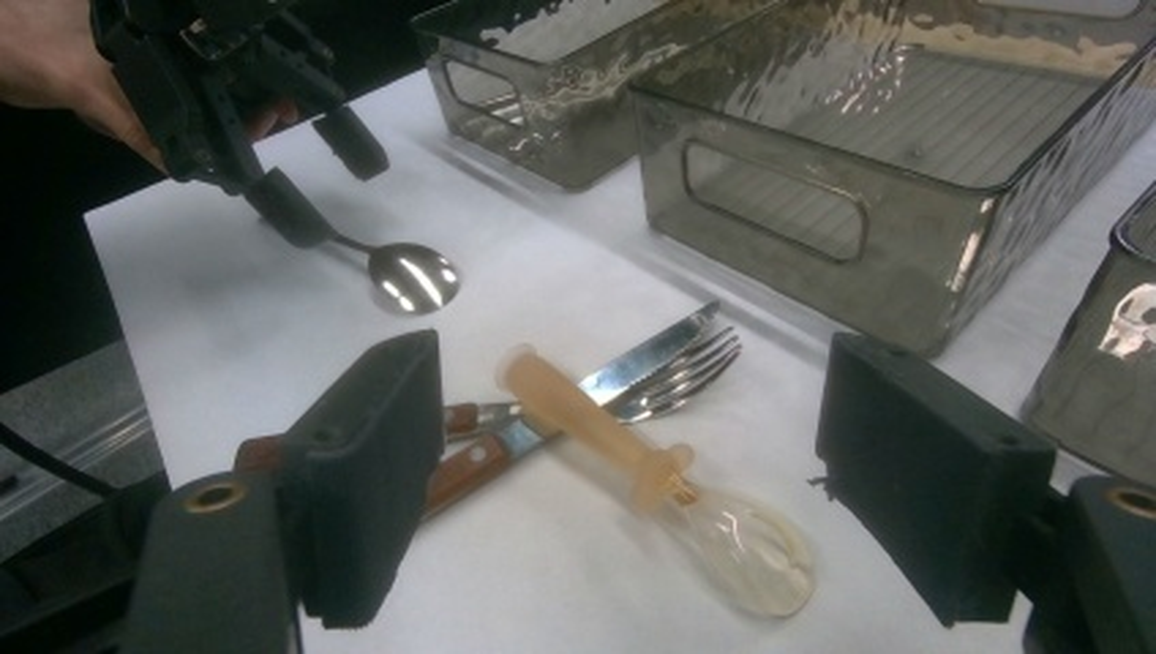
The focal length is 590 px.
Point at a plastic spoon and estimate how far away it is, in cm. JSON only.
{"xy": [753, 551], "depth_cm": 18.2}
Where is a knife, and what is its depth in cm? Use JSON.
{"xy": [483, 459], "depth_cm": 21.2}
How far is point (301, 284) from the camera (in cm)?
32.6
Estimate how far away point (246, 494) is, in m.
0.064
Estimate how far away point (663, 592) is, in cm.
18.0
